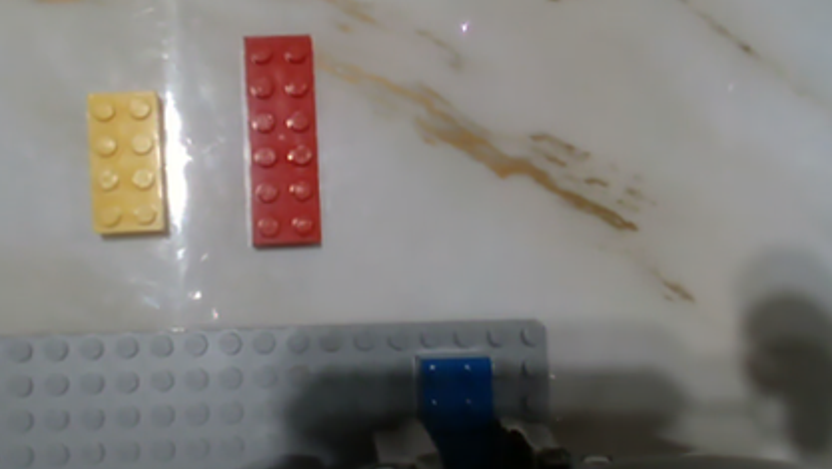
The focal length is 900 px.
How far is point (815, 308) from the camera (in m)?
0.220
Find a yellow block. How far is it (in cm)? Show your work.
Position in the image: (124, 126)
Edge pixels: (122, 92), (130, 232)
Apparent size = sqrt((130 - 122)^2 + (232 - 92)^2) = 140 px
Actual size ≈ 3.2 cm
Distance = focal length * actual size / apparent size = 900 * 3.2 / 140 = 20.6 cm
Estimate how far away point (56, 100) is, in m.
0.213
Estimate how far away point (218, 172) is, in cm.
21.4
